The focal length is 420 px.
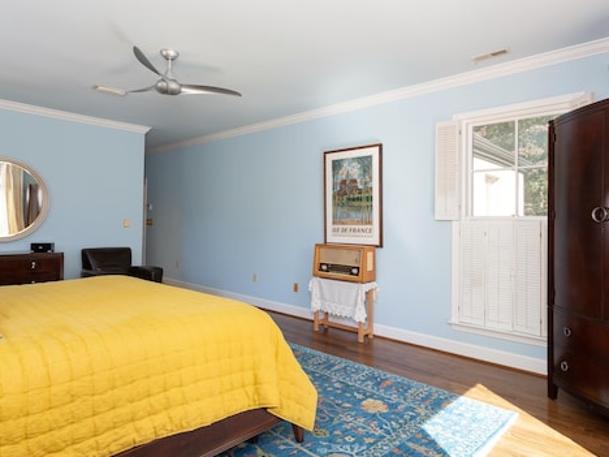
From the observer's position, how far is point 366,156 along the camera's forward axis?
4.53 meters

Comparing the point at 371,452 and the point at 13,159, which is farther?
the point at 13,159

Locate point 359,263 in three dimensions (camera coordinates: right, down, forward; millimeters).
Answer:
(557, 355, 4286)

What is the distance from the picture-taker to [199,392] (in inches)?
73.5

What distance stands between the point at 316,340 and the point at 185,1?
10.4 ft

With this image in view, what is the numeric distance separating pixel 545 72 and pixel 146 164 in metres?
6.47

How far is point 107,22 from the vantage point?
272cm

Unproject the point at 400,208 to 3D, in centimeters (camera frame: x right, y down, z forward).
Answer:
(97, -20, 430)

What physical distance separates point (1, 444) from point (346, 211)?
3.80 m

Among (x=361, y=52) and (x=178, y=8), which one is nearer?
(x=178, y=8)

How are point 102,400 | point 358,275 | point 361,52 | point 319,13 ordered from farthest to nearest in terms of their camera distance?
point 358,275, point 361,52, point 319,13, point 102,400

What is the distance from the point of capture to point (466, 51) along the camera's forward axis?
3.28 metres

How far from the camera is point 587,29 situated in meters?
2.93

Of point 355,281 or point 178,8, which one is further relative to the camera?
point 355,281

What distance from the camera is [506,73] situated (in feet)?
11.8

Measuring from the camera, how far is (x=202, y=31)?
2878mm

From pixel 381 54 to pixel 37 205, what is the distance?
4.18 meters

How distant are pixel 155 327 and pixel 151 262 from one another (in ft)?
20.4

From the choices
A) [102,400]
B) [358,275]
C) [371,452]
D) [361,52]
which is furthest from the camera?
[358,275]

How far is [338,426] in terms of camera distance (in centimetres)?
248

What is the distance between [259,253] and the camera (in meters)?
5.71

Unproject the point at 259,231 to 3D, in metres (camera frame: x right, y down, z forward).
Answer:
(-0.63, 0.03, 5.71)

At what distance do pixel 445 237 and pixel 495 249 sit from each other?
45 cm
